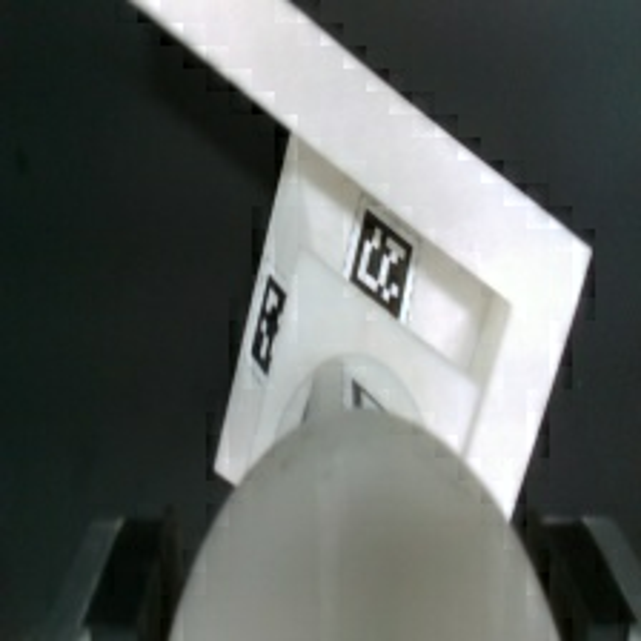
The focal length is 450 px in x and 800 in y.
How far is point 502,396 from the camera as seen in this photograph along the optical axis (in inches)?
6.34

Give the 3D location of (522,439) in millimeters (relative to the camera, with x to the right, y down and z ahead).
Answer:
(71, 25, 162)

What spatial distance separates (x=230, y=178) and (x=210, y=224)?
14mm

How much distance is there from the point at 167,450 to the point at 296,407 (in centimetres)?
9.8

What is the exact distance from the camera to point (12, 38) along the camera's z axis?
184 millimetres

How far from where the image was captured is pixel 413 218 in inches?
6.11

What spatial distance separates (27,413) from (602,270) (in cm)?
24.8

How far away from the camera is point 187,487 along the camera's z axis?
0.666 feet

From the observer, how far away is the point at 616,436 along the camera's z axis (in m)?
0.189

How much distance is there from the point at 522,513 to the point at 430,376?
0.095 m

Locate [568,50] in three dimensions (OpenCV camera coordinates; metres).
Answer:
(0.093, -0.057, 0.174)

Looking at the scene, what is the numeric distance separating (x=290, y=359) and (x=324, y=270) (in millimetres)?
17

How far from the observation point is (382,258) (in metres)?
0.173

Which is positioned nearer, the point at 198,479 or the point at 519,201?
the point at 519,201

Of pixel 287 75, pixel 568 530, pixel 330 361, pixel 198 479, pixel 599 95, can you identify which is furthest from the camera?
pixel 198 479

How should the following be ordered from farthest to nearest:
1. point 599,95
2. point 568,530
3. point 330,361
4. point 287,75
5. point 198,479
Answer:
1. point 198,479
2. point 599,95
3. point 287,75
4. point 330,361
5. point 568,530

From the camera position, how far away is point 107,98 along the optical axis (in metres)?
0.185

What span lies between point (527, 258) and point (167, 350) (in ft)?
0.476

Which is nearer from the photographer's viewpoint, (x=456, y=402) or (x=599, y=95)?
(x=456, y=402)

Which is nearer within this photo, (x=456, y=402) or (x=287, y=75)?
(x=456, y=402)

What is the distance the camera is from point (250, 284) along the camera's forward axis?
0.627 feet

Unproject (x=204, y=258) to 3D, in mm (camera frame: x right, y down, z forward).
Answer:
(-51, -13, 191)

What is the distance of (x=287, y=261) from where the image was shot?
0.173m
